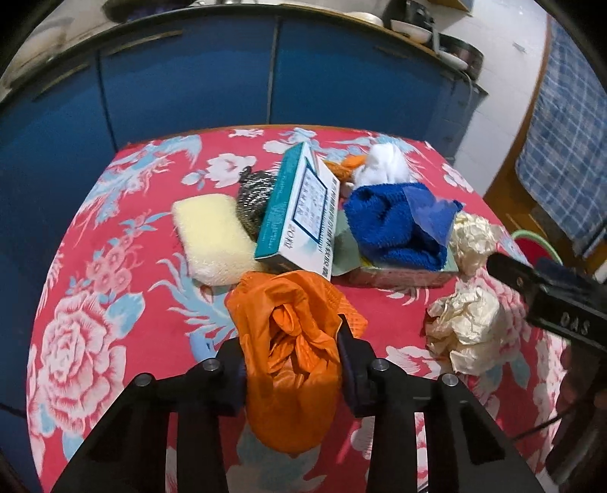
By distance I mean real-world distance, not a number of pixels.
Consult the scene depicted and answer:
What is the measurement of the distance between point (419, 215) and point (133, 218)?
23.8 centimetres

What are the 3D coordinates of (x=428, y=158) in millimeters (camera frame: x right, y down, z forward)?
(219, -170, 326)

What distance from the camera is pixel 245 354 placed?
0.087 metres

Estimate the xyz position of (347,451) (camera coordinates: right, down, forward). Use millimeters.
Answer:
(26, 106, 94)

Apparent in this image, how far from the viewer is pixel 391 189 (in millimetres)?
128

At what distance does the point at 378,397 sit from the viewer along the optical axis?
0.065 metres

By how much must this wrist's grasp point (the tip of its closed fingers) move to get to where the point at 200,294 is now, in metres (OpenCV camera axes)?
(-0.065, -0.012, 0.015)

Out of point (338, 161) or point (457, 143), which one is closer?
point (338, 161)

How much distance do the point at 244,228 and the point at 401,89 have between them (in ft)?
2.651

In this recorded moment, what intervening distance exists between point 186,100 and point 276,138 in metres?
0.282

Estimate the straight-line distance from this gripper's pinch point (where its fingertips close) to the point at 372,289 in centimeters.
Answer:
6.1

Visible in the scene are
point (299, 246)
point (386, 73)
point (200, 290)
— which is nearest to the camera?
point (299, 246)

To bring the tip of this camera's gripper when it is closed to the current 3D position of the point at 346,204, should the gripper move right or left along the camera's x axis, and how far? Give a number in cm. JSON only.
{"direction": "right", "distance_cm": 2.7}

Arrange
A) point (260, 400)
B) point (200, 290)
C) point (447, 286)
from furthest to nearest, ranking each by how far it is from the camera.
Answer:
point (447, 286)
point (200, 290)
point (260, 400)

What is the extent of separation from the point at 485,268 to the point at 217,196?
0.262 meters

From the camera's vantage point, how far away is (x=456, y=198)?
0.258m

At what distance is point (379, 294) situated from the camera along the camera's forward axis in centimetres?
15.8

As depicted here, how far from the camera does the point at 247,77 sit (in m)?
0.397

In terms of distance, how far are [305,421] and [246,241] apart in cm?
11.3

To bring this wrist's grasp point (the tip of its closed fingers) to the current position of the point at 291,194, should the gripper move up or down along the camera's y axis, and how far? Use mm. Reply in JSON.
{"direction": "up", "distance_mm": 71}

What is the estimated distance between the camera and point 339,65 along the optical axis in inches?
17.95

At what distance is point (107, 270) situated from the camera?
0.475ft

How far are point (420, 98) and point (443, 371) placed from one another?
952 millimetres

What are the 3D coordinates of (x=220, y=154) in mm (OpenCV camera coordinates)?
(-97, -130, 258)

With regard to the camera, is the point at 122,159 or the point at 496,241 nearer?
the point at 496,241

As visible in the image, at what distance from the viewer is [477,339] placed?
101mm
